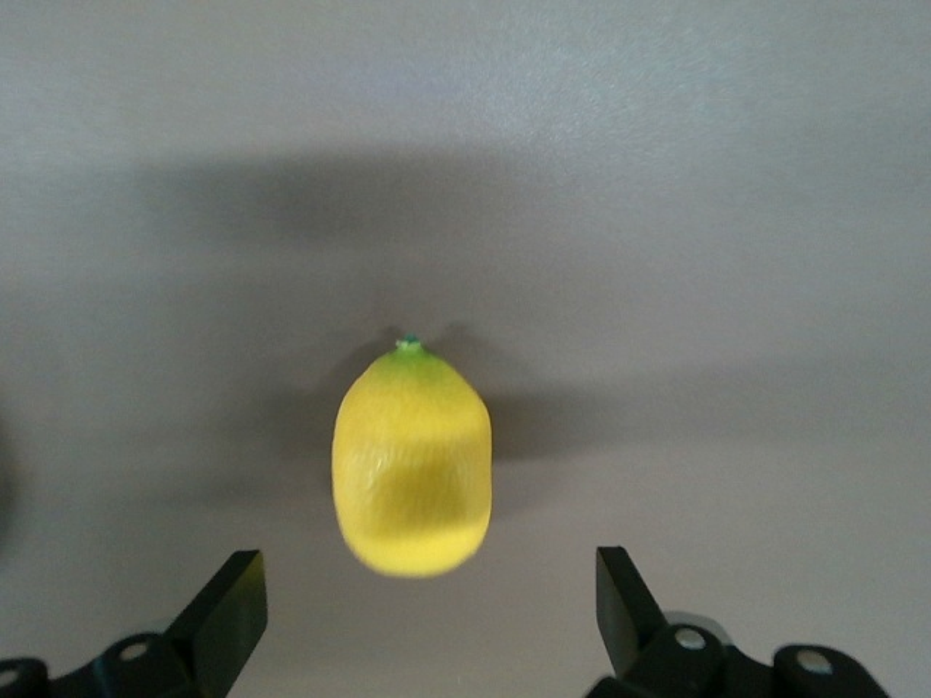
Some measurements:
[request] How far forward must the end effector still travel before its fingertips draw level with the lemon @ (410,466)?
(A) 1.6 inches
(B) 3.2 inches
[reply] (A)
